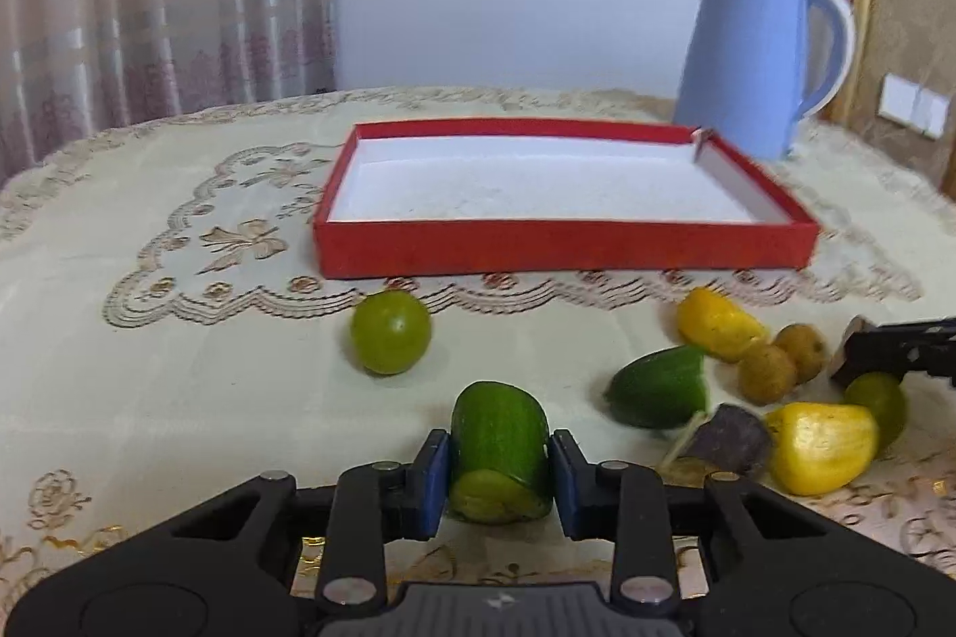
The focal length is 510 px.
Tell me the width of the green lime in the real world. [millimetres] No need to be exact.
34 mm.
Which object has the greater depth, the green cucumber chunk or the green lime?
The green lime.
Report the depth value at the tablecloth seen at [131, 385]. [millimetres] No need to be exact.
189 mm.
Calculate the distance from the green lime seen at [389, 332] to the green cucumber chunk seen at [499, 452]. [millimetres] No need to be exact.
84 mm.
